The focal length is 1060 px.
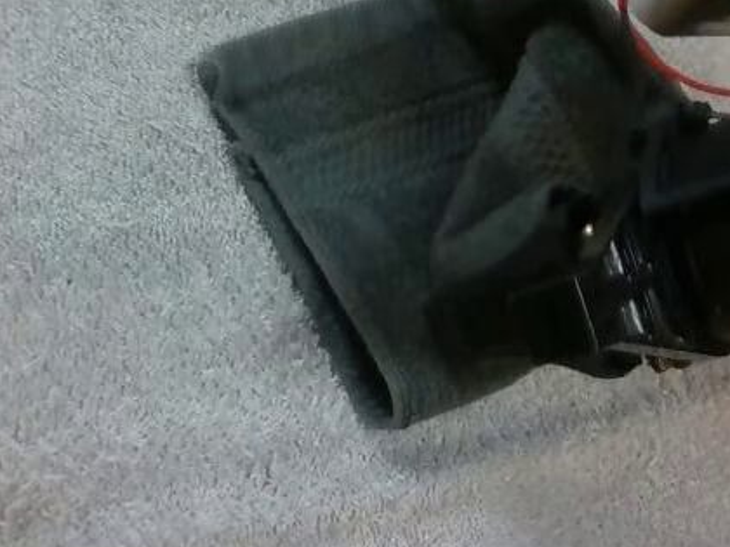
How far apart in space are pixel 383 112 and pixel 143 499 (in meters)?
0.18

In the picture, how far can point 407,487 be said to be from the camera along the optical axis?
0.40 m

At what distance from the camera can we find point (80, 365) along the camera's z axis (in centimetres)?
35.8

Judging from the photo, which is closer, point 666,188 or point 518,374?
point 666,188

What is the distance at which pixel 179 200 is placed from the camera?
38.7 cm

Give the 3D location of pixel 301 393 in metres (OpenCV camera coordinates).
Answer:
(-0.024, 0.044, 0.390)

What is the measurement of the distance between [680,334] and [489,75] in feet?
0.65

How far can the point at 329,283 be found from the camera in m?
0.40

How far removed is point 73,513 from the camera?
346 mm

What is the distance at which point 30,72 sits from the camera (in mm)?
373

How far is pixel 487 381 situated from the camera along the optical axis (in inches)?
16.07

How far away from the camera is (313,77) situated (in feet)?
1.37

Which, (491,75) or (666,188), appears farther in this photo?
(491,75)

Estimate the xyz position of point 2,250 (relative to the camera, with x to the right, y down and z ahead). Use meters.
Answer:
(-0.119, -0.007, 0.356)

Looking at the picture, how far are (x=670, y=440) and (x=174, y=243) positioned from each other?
0.23m

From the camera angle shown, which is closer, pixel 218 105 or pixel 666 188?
pixel 666 188

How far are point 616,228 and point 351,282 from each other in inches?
5.29

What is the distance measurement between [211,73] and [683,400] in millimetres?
249

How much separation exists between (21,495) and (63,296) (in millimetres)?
67

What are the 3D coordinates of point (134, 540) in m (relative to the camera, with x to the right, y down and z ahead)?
(-0.077, 0.089, 0.352)

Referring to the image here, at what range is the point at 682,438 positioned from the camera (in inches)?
18.34
